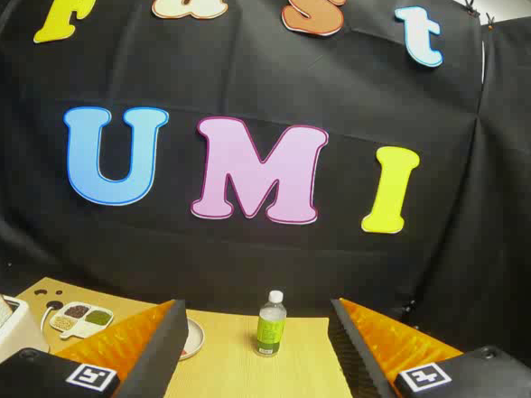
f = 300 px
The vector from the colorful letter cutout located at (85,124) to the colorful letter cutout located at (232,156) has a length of 465 millimeters.
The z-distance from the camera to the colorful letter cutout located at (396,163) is 839 millimeters.
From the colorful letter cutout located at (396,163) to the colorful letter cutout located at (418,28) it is 556 millimeters.
